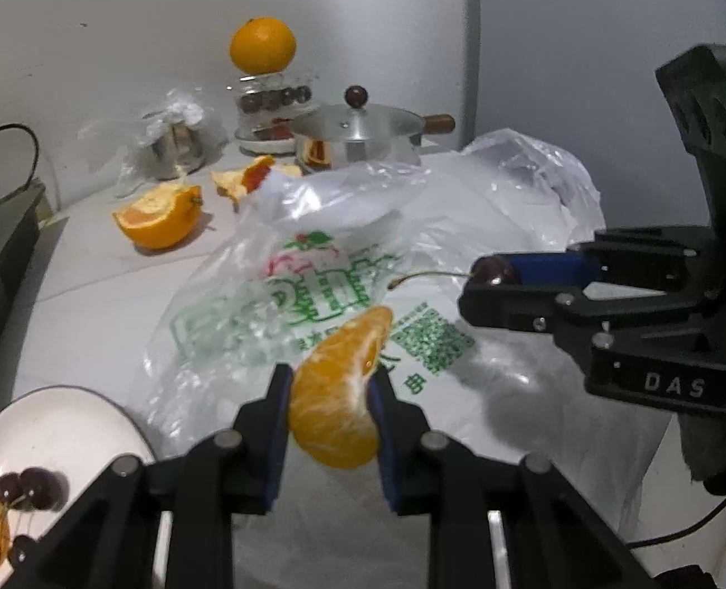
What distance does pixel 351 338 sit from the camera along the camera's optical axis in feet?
0.398

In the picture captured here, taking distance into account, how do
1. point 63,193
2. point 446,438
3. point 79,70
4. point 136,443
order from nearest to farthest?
point 446,438, point 136,443, point 79,70, point 63,193

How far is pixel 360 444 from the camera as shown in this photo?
92 millimetres

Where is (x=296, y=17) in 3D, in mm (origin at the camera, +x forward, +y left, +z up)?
(461, 105, 502)

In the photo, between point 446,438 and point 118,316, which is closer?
point 446,438

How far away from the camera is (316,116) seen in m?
0.373

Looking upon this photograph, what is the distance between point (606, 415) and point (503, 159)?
0.610 feet

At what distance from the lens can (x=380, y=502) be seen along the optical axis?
0.145 meters

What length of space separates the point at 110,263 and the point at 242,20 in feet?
1.506

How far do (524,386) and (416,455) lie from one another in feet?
0.491

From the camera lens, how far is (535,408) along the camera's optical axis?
182 millimetres

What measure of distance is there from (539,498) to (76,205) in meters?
0.645

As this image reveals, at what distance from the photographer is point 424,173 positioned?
0.665 ft

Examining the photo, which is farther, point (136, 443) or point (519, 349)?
point (519, 349)

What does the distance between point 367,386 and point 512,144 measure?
0.191 meters

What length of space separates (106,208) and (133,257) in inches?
7.32

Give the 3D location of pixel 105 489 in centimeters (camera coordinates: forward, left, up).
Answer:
(4.8, 5.4, -4.3)

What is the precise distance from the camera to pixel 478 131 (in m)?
0.584

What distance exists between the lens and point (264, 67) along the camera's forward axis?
1.244 feet

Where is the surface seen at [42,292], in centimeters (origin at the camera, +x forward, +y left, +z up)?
(25.0, 34.6, 0.1)

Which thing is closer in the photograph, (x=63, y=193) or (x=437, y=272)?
(x=437, y=272)

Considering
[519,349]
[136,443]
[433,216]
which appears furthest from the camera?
[433,216]

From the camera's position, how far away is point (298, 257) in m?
0.212
